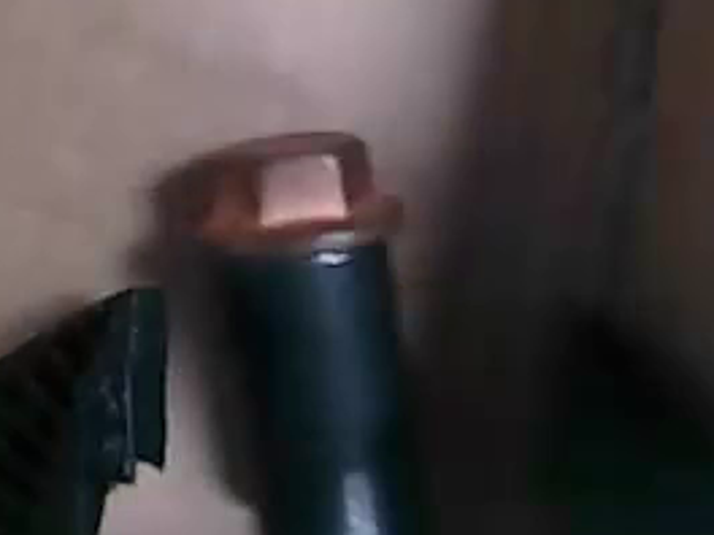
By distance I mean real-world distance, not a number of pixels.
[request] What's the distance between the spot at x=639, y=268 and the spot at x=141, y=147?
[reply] They're about 5.5 cm apart.
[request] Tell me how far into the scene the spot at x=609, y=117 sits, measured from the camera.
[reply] Roughly 13.6 cm.
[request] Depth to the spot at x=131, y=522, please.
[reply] 13.9 cm.
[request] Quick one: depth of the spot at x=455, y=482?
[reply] Depth: 14.3 cm.
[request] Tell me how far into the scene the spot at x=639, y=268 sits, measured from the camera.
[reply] 13.2 cm.
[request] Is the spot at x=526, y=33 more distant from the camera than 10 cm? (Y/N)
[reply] Y
